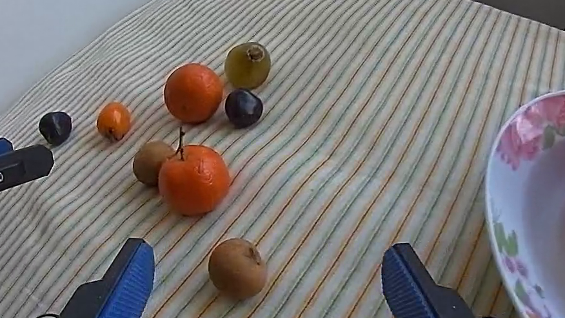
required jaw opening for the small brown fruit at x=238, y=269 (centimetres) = 2.5
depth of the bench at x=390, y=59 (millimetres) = 272
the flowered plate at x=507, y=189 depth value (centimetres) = 15.5
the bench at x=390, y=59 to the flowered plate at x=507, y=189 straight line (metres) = 0.143
